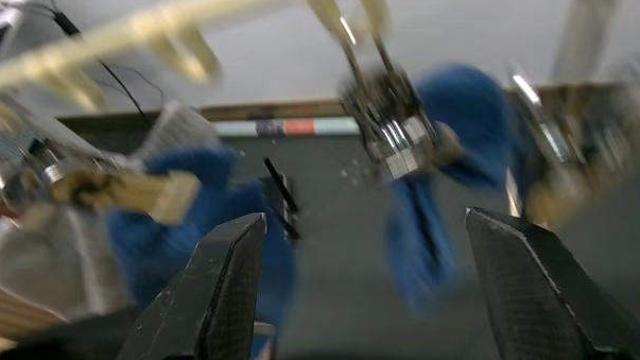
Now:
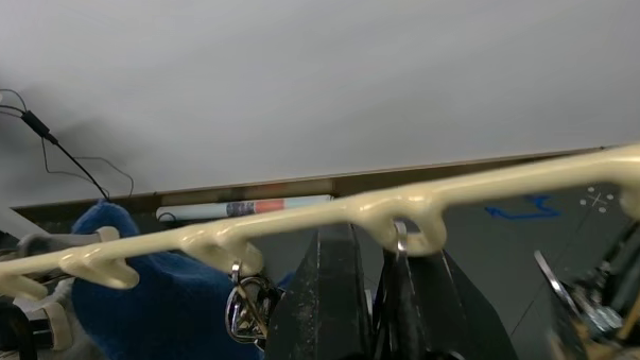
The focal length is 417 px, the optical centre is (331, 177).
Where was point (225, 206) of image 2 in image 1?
[254, 124]
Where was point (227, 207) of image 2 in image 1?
[256, 125]
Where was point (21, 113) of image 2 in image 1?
[53, 13]
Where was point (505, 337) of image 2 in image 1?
on the gripper
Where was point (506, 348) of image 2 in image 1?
on the gripper
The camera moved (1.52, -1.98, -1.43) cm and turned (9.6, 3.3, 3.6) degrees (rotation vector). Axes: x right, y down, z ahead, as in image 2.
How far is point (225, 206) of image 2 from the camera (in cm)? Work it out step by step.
Same point in image 1: (254, 124)
Lens distortion: small
Without the rotation = (254, 124) rotated by (-9.6, -3.3, -3.6) degrees = (228, 200)
Shift in y = 200 − 206 = -6 px, too small to triangulate
Depth by eye ≈ 121.2 cm
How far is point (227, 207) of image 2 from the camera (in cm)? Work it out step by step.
Same point in image 1: (256, 125)
Lens distortion: small
Without the rotation = (256, 125) rotated by (-9.6, -3.3, -3.6) degrees = (230, 201)
Shift in y = 201 − 207 = -6 px, too small to triangulate
Depth by eye ≈ 120.5 cm
